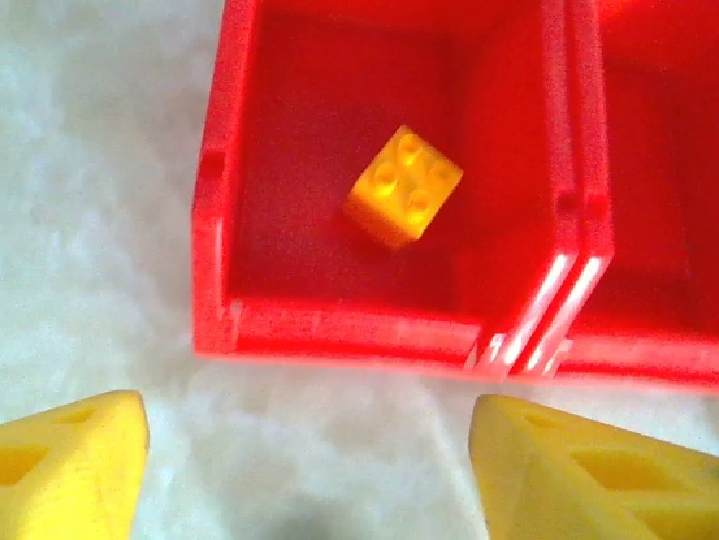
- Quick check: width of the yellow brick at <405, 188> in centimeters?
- The yellow brick at <405, 188>: about 3.2cm.
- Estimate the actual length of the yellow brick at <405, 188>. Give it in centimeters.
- About 4.6cm.
